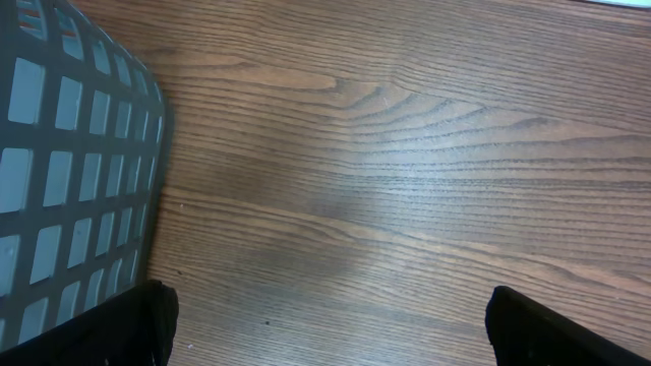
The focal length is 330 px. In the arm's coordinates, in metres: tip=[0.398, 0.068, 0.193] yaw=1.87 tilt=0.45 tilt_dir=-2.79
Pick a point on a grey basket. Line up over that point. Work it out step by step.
Grey basket: pixel (86, 121)
Where the gripper would land: (330, 221)
Gap right in the image: about -0.123 m
Gap up in the image: about 0.064 m
Image right, in the arm's axes = (cos(yaw), sin(yaw)) = (cos(1.87), sin(1.87)) = (-0.295, 0.956)
Image up, in the arm's axes = (-sin(yaw), cos(yaw)) = (-0.956, -0.295)
Move = gap right * image right + gap up * image up = -0.123 * (-0.295, 0.956) + 0.064 * (-0.956, -0.295) = (-0.025, -0.136) m
New position = tip + move = (0.398, 0.068) + (-0.025, -0.136) = (0.373, -0.068) m
Length of the move = sqrt((-0.025)^2 + (-0.136)^2) = 0.138 m
Lined up before moving (within 0.02 m)? 0.138 >= 0.02, so no
